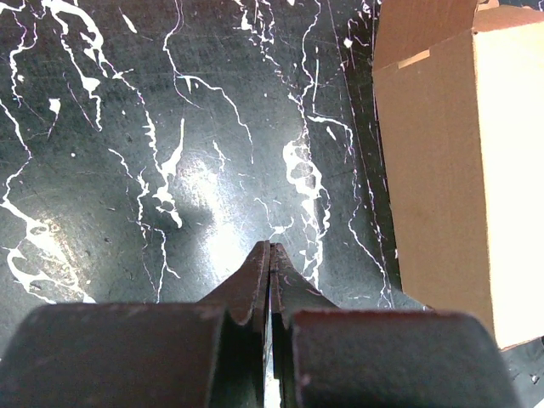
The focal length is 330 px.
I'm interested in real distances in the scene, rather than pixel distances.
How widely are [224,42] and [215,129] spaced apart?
0.053m

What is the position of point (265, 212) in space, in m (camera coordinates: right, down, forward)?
(-0.005, 0.004, 0.222)

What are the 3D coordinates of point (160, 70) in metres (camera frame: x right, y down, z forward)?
(-0.064, -0.078, 0.187)

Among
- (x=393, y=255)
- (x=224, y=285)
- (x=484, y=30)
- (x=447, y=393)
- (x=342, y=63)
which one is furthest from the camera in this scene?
(x=393, y=255)

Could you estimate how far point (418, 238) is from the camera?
0.234 meters

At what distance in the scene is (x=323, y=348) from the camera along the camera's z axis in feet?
0.103

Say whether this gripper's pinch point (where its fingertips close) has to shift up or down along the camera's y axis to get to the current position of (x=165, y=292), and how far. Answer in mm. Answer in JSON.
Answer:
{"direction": "down", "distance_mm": 33}

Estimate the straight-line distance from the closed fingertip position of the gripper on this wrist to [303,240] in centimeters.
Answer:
8.9

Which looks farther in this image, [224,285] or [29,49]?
[29,49]

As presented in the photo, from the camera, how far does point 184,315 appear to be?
33 millimetres

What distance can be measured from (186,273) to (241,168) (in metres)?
0.074

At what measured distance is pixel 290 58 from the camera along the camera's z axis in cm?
21.7

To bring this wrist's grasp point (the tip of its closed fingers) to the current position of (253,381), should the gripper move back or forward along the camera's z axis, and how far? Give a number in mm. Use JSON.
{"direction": "back", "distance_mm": 84}

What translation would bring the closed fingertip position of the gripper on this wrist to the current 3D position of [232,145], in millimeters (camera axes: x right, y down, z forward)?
(-24, -58, 59)

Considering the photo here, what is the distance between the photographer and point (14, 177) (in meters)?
0.166

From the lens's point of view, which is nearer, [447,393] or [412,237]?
[447,393]

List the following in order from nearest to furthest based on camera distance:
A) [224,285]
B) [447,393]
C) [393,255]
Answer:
[447,393]
[224,285]
[393,255]

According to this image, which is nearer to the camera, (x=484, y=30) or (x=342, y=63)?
(x=484, y=30)

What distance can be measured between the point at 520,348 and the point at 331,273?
264 mm

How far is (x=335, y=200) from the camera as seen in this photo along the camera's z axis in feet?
0.794

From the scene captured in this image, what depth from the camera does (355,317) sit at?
1.31 inches

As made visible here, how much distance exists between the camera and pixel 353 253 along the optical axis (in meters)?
0.254

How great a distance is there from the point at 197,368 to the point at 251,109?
0.642 ft

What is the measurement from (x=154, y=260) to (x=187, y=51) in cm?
12.5

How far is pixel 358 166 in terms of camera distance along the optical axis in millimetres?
247

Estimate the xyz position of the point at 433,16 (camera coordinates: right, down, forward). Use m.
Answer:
(0.089, -0.106, 0.183)

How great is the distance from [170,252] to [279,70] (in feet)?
0.440
